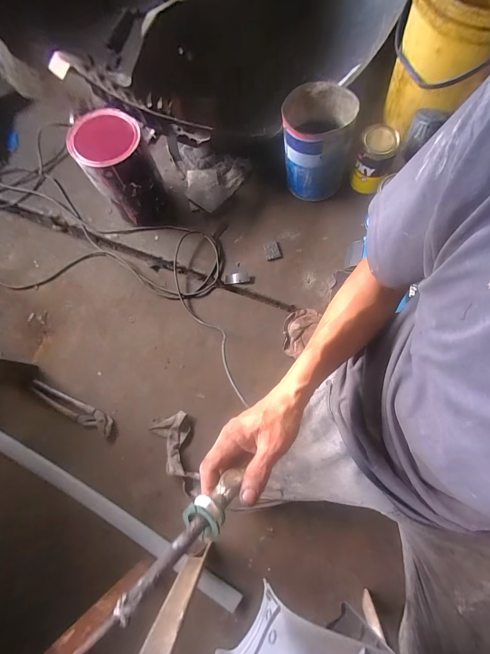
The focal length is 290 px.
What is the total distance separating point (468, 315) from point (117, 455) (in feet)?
2.45

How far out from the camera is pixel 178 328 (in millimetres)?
769

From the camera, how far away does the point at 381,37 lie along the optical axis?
81.4 centimetres

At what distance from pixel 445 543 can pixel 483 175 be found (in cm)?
45.5

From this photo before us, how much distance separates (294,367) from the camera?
0.33 metres

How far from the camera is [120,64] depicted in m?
1.16

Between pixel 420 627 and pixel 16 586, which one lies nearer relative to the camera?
pixel 420 627

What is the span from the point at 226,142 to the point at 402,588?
1.17 metres

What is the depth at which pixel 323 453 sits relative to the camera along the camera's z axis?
16.45 inches

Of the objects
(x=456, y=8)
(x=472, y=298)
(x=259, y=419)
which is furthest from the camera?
(x=456, y=8)

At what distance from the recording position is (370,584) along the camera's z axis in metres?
0.54

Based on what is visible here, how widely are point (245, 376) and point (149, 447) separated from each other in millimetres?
280

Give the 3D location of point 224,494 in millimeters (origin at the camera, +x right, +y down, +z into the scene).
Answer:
(-18, 156, 253)

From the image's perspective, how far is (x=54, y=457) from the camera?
27.60 inches

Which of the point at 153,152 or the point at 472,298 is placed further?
the point at 153,152

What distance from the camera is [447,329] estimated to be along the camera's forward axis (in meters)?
0.23

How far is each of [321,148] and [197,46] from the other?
0.47m

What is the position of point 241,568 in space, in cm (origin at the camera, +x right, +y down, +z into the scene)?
(-0.6, 52.4, 57.5)

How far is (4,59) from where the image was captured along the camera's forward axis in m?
0.85

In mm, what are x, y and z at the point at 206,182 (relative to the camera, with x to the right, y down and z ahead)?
(-101, -397, 871)

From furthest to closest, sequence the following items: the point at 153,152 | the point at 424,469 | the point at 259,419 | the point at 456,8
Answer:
the point at 153,152
the point at 456,8
the point at 424,469
the point at 259,419

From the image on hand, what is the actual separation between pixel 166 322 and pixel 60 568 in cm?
60.6
